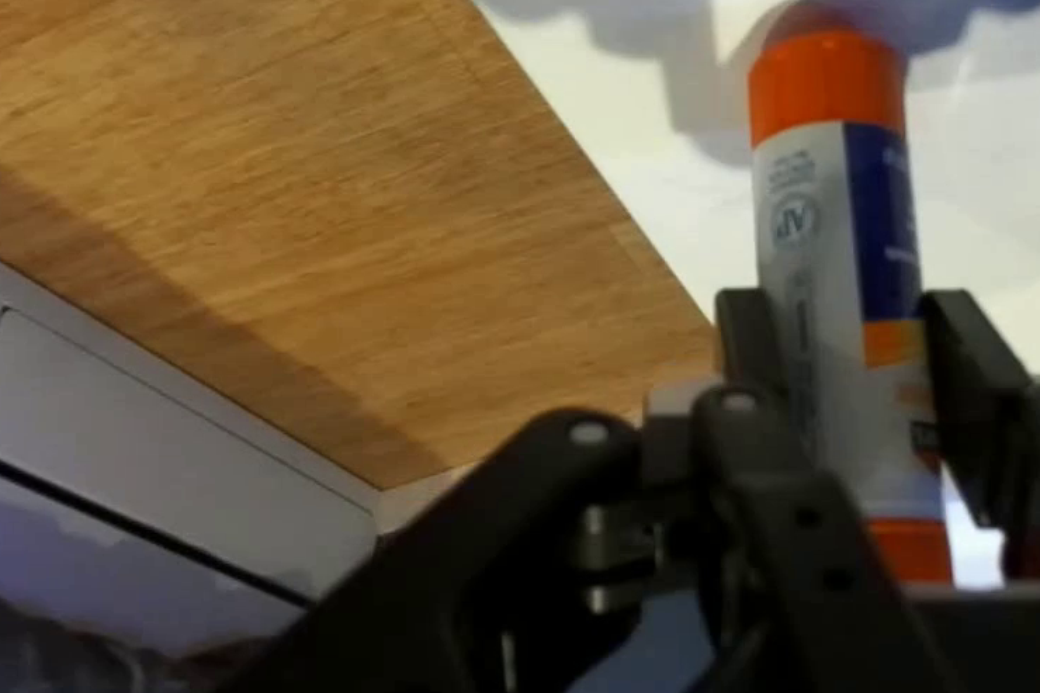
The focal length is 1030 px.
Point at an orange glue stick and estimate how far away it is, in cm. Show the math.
Pixel: (828, 215)
Opposite edges: (770, 304), (921, 290)
Apparent span = √((921 − 770)² + (304 − 290)²) = 152 px
True span ≈ 2.4 cm
Distance from the camera = focal length × true span ÷ apparent span = 1030 × 2.4 ÷ 152 = 16.3 cm
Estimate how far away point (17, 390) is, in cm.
135.4
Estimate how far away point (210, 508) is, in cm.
158.2
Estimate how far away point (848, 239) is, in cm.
16.1
